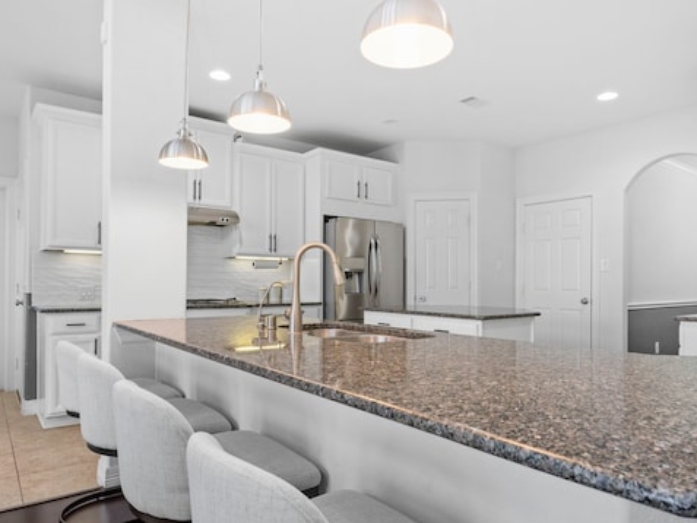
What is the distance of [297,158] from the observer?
535cm

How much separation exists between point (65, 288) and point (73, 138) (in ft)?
4.11

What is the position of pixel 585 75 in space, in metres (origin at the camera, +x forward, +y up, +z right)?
(3.97, 1.43, 1.82)

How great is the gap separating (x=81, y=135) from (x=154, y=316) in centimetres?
198

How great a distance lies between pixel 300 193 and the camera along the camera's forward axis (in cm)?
535

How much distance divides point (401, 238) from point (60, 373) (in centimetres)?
401

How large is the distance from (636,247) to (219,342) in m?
5.48

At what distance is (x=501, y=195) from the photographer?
592 centimetres

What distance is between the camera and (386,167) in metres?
5.81

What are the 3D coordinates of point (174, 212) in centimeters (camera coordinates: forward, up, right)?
(297, 28, -100)

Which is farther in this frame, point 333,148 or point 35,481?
point 333,148

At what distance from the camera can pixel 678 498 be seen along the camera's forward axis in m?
0.49

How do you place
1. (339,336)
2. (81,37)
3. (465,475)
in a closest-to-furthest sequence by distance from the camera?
(465,475), (339,336), (81,37)

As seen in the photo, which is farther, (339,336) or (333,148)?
(333,148)

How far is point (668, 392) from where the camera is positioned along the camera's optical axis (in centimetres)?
92

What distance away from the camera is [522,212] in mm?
5995

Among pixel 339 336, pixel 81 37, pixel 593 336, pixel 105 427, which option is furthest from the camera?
pixel 593 336

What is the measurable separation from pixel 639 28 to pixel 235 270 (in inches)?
155

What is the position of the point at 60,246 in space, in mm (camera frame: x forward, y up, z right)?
(3945, 115, -2195)

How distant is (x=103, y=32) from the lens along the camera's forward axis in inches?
116

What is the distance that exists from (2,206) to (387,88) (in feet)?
12.8

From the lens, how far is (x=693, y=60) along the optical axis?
3681 mm

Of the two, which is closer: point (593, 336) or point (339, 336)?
point (339, 336)
